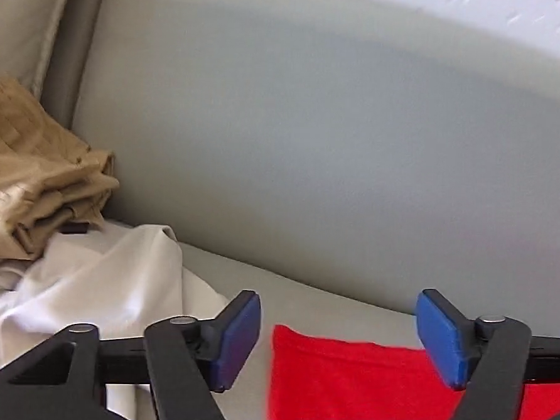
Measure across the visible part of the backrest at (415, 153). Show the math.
Physical size ≈ 29.2 cm
Edges: (369, 301), (456, 24)
Apparent size = √((456 - 369)² + (301 - 24)²) = 290 px
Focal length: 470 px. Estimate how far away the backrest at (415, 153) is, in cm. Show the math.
Depth = focal length · physical size / apparent size = 470 · 29.2 / 290 = 47.3 cm
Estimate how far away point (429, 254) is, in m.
0.44
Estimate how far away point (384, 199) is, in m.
0.45
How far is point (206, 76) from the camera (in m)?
0.46
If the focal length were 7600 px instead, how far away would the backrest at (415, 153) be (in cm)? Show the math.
Depth = focal length · physical size / apparent size = 7600 · 29.2 / 290 = 765.2 cm
